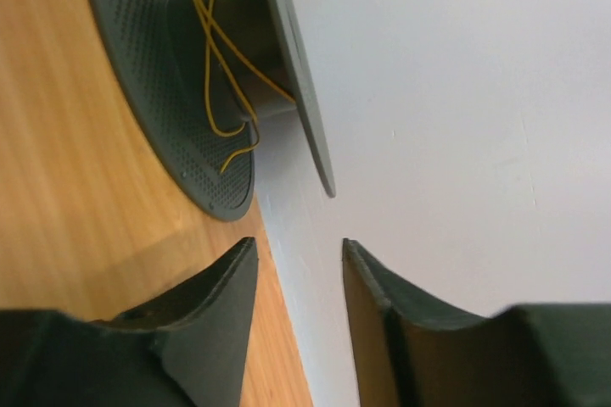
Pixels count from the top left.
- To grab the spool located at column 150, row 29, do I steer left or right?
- left
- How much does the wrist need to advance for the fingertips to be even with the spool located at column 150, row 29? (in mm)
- 92 mm
